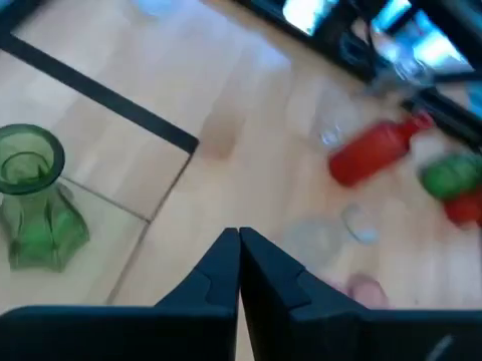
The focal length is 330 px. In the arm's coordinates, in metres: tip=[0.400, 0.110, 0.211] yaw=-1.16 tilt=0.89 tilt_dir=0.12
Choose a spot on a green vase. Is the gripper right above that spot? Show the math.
Green vase: pixel (18, 159)
Spot straight below the gripper: (136, 313)
Error right in the image ≈ -0.087 m
Error up in the image ≈ 0.051 m
Image right, in the arm's axes = (cos(yaw), sin(yaw)) = (cos(-1.16), sin(-1.16)) = (0.399, -0.917)
Image up, in the arm's axes = (-sin(yaw), cos(yaw)) = (0.917, 0.399)
Move = error right × image right + error up × image up = -0.087 × (0.399, -0.917) + 0.051 × (0.917, 0.399) = (0.012, 0.100) m
Target = tip + move = (0.400, 0.110) + (0.012, 0.100) = (0.412, 0.210) m
Length of the move = √(0.012² + 0.100²) = 0.101 m
Lined up (within 0.02 m)? 0.101 ≥ 0.02, so no
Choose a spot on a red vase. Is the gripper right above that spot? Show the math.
Red vase: pixel (380, 145)
Spot straight below the gripper: (136, 313)
Error right in the image ≈ 0.257 m
Error up in the image ≈ 0.187 m
Image right, in the arm's axes = (cos(yaw), sin(yaw)) = (cos(-1.16), sin(-1.16)) = (0.399, -0.917)
Image up, in the arm's axes = (-sin(yaw), cos(yaw)) = (0.917, 0.399)
Move = error right × image right + error up × image up = 0.257 × (0.399, -0.917) + 0.187 × (0.917, 0.399) = (0.274, -0.161) m
Target = tip + move = (0.400, 0.110) + (0.274, -0.161) = (0.674, -0.051) m
Length of the move = √(0.274² + (-0.161)²) = 0.318 m
Lined up (within 0.02 m)? 0.318 ≥ 0.02, so no
